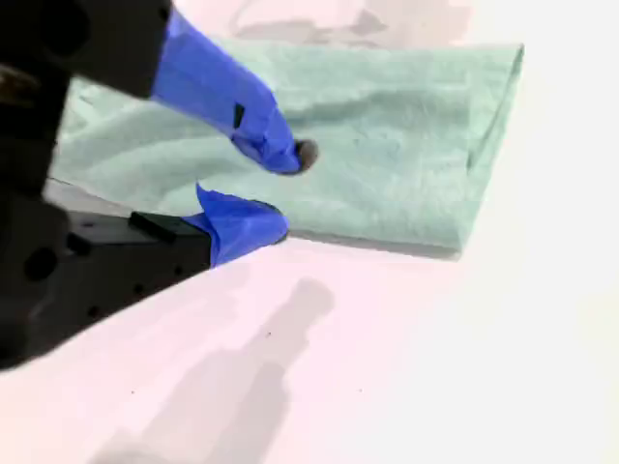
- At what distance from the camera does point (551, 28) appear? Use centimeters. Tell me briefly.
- Relative to the camera, point (551, 28) sits at a depth of 25.7 cm.
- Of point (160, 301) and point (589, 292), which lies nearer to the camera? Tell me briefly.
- Of point (160, 301) and point (589, 292), the camera is closer to point (589, 292).
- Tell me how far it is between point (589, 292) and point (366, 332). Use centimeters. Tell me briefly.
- The direct distance between point (589, 292) and point (366, 332) works out to 8.3 cm.
